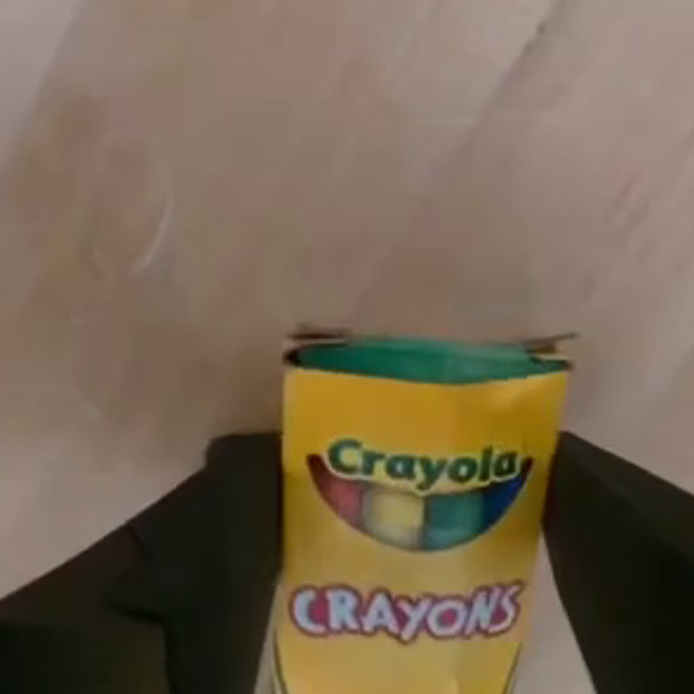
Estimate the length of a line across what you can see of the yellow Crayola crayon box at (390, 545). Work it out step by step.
True span ≈ 3.1 cm
Edges: (282, 540), (536, 552)
Span in pixels = √((536 − 282)² + (552 − 540)²) = 254 px
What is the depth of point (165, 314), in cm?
9.4
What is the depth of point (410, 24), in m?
0.087
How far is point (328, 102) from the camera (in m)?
0.088
